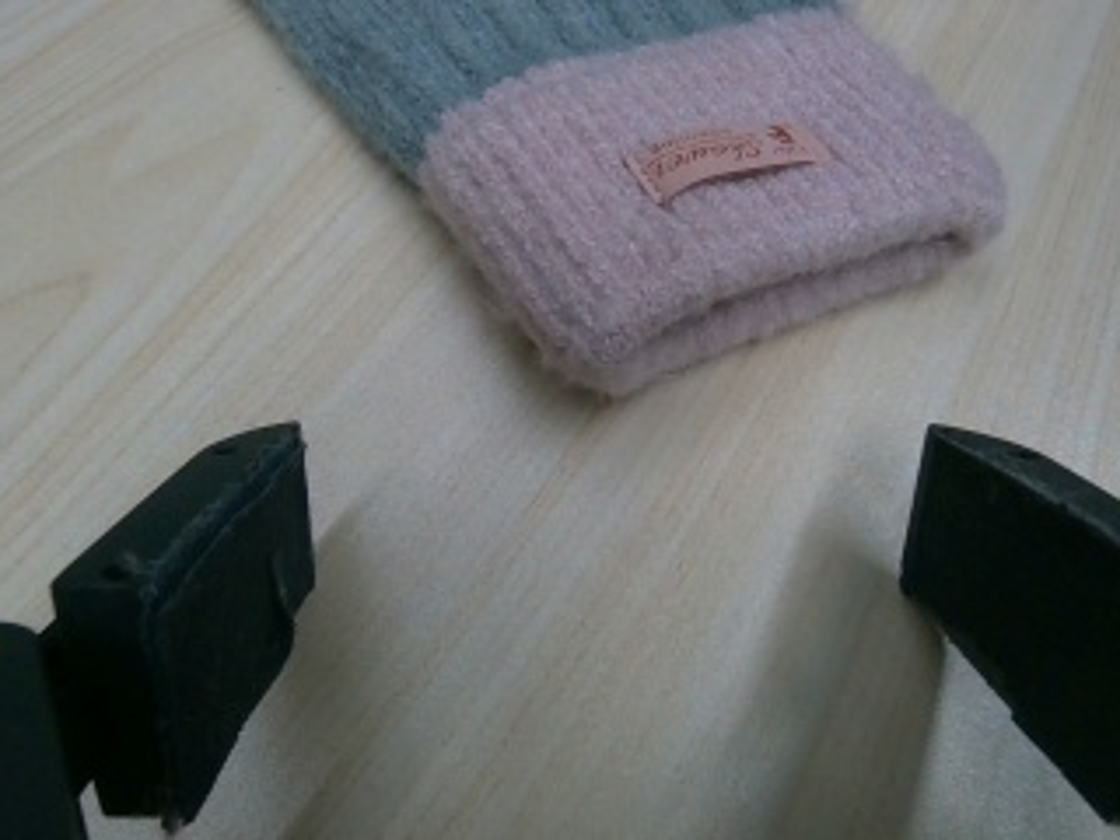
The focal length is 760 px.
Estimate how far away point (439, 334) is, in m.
0.122
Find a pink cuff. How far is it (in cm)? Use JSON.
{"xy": [638, 281], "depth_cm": 10.2}
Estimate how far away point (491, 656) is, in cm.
9.9
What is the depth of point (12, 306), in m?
0.124
